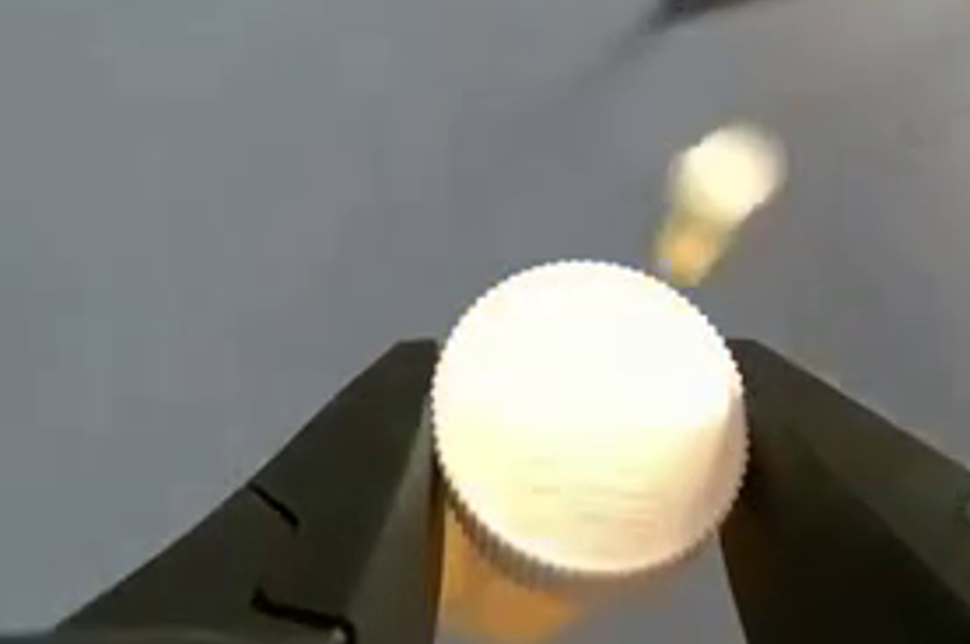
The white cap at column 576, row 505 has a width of 26mm.
